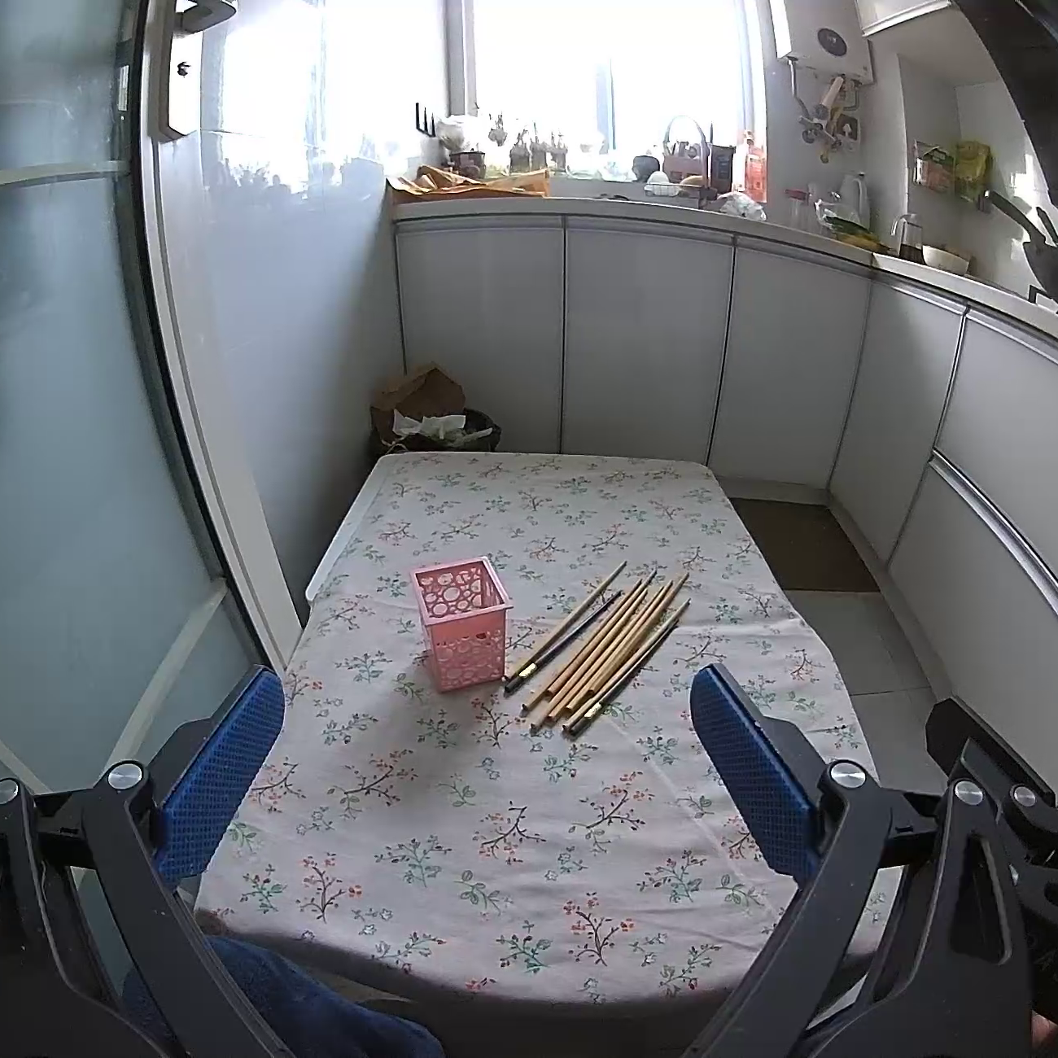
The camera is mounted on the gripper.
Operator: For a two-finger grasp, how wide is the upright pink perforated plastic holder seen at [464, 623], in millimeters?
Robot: 72mm.
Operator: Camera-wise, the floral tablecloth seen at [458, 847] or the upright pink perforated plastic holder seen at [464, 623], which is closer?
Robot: The floral tablecloth.
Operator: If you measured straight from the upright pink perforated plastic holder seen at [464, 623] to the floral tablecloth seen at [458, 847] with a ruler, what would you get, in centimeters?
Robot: 18.8cm.
